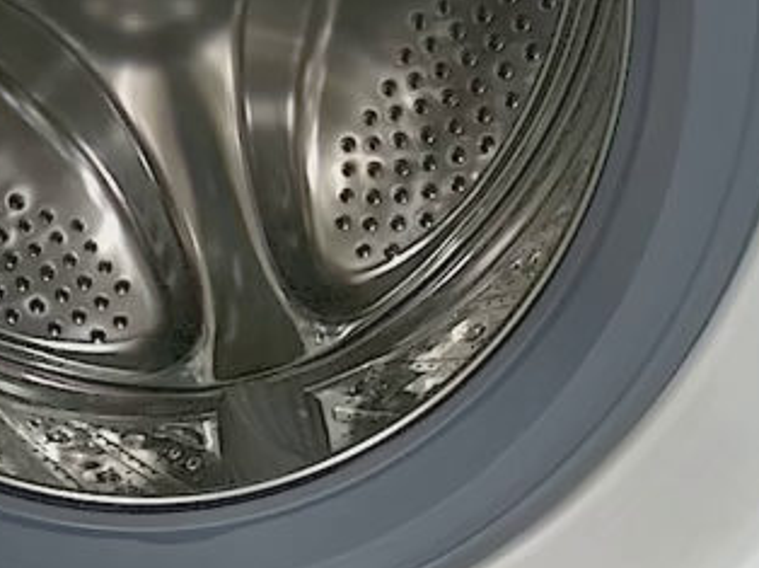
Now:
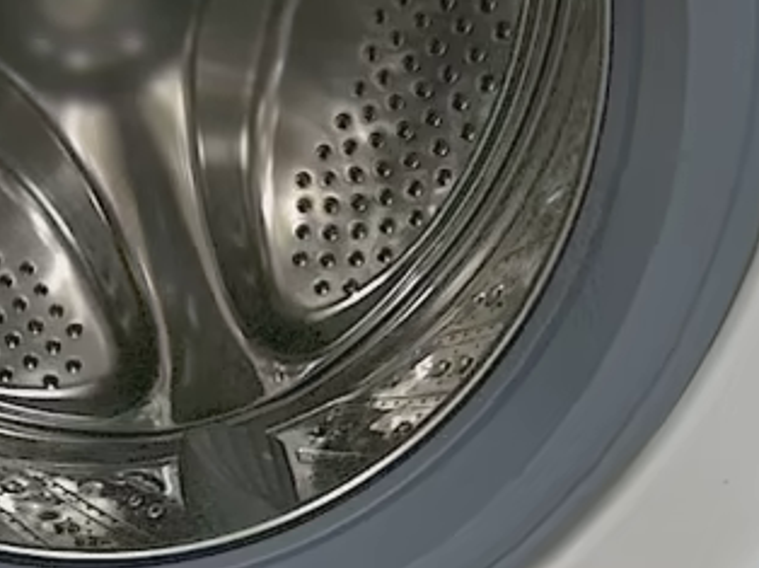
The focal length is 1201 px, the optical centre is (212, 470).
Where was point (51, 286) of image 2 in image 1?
[101, 243]
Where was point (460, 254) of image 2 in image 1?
[499, 222]
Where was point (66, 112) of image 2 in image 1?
[119, 74]
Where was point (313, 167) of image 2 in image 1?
[358, 132]
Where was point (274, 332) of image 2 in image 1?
[315, 293]
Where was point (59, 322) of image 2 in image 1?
[107, 278]
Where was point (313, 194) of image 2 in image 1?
[357, 158]
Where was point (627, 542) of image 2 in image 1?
[628, 500]
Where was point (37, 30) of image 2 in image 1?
out of view
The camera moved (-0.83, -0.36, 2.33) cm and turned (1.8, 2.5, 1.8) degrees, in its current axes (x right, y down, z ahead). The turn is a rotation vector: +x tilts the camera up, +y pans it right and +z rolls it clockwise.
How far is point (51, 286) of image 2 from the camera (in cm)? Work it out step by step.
Match in image 1: (101, 243)
Lens distortion: small
With the camera's turn undone = (101, 243) rotated by (-1.8, -2.5, -1.8) degrees = (42, 285)
Parallax in x = 42 − 51 = -9 px, too small to triangulate
Depth ≈ 62.5 cm
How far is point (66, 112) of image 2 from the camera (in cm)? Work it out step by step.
Match in image 1: (119, 74)
Lens distortion: small
With the camera's turn undone = (119, 74) rotated by (-1.8, -2.5, -1.8) degrees = (55, 118)
Parallax in x = 55 − 66 = -11 px
Pixels from centre = 55 − 212 = -157 px
Depth = (focal length × move right − pixels from centre × move ahead) / parallax = (1201 × (-0.83) − (-157) × 2.33) / (-11) = (-996.83 − (-365.81)) / (-11) = -631.02 / (-11) = 57.4 cm
